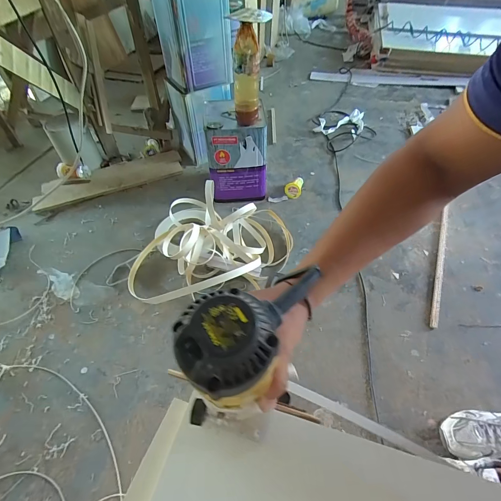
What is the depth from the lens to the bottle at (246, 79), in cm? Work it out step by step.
Edges: (246, 22), (246, 126)
Physical span across the line of sight ≈ 34.7 cm
Apparent span = 126 − 22 = 104 px
Focal length ≈ 300 px
Distance = focal length × physical span ÷ apparent span = 300 × 34.7 ÷ 104 = 100.1 cm
